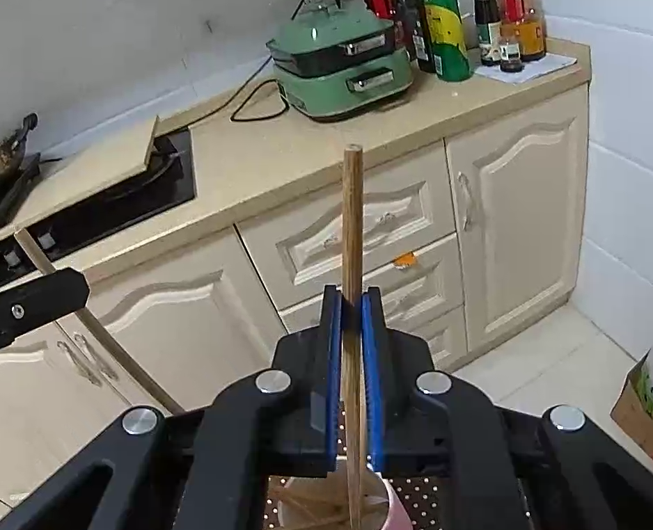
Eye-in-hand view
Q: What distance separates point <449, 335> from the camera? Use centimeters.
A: 106.0 cm
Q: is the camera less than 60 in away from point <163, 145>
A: yep
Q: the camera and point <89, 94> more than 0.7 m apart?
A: yep
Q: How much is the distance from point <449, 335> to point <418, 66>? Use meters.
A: 0.673 m
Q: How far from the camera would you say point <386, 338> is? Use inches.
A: 3.9 in
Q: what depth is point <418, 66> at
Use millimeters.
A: 924 mm
